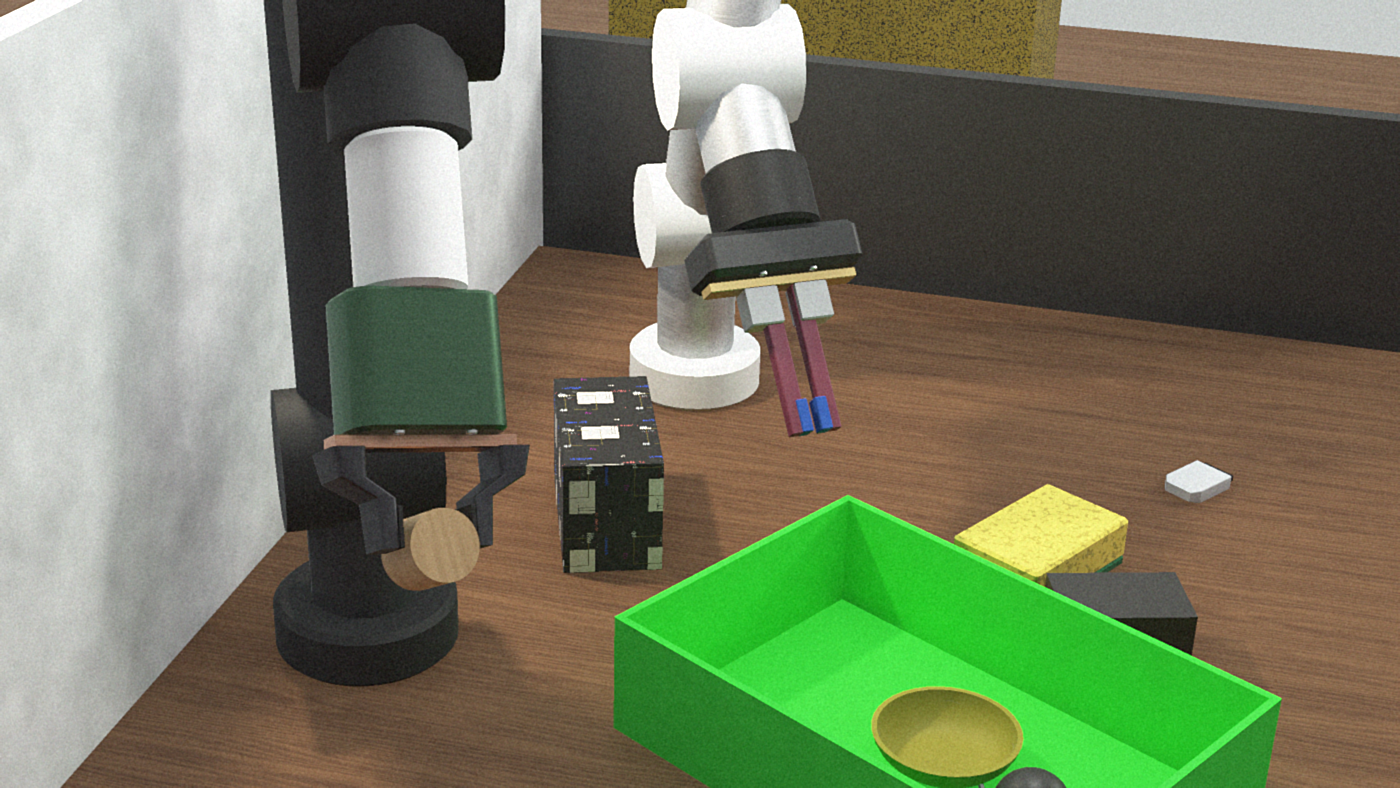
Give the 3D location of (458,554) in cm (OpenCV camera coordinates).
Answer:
(-10.3, 6.9, 85.9)

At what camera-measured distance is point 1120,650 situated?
1.12 meters

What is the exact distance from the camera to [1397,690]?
1202 millimetres

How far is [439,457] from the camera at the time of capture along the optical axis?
3.733 ft

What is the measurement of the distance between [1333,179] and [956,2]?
1.41 m

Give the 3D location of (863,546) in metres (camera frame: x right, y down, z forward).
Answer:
(0.101, 0.094, 1.243)

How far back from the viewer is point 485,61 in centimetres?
90.3

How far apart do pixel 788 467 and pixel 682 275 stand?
0.17 meters

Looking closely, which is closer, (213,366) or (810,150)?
(213,366)

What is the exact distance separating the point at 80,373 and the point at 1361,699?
755 millimetres

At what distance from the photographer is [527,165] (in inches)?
68.03

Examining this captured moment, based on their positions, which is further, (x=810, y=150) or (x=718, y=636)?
(x=810, y=150)

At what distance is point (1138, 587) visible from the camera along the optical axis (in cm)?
122.0

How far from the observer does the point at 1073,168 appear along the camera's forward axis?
166.5cm

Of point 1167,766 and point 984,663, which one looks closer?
point 1167,766

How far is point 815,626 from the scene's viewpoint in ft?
4.08

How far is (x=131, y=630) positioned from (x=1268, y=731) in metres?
0.63
